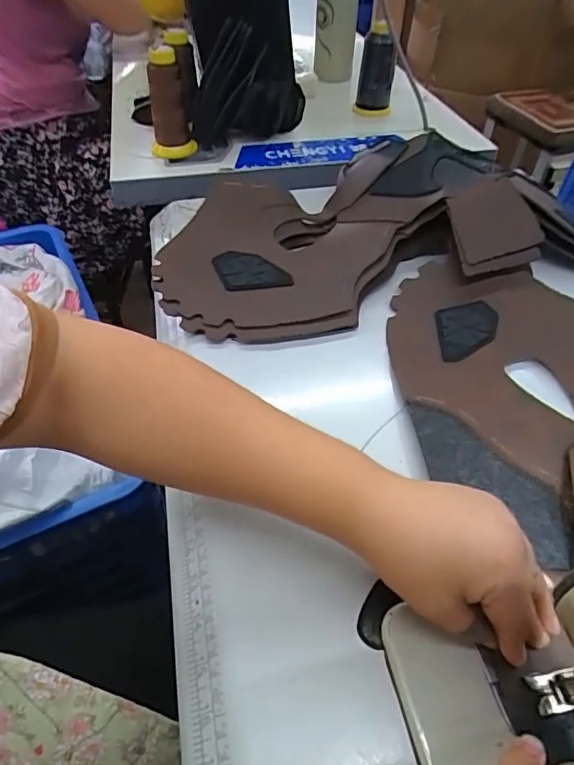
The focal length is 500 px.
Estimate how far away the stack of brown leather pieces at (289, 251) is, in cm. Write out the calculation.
Edges: (152, 284), (444, 218)
Actual size ≈ 33.0 cm
Size in the image = sqrt((444 - 152)^2 + (284 - 218)^2) = 299 px
Distance = focal length * actual size / size in the image = 500 * 33.0 / 299 = 55.2 cm
